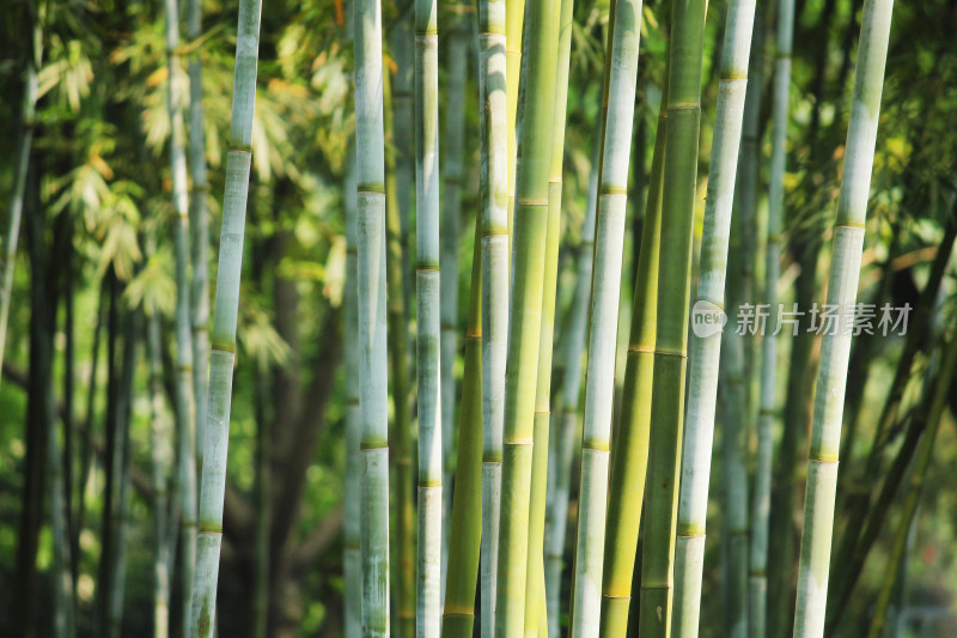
The camera is separated from the yellow-green bamboo stalk at pixel (x=633, y=407) by 2.37 m.
Seen from the camera, point (x=506, y=267) lies at a depth of 2.31 m.
Point (x=653, y=419) sits 2.36 m from the camera.
As the crow flies, the yellow-green bamboo stalk at pixel (x=633, y=407) to point (x=653, y=419) is 0.04 m.
The picture puts point (x=683, y=488) at a depth of 2.34 m.
The distance of point (x=683, y=488) from point (x=682, y=204) is about 0.47 m.
The camera sees point (x=682, y=204) at a depth of 2.29 m.
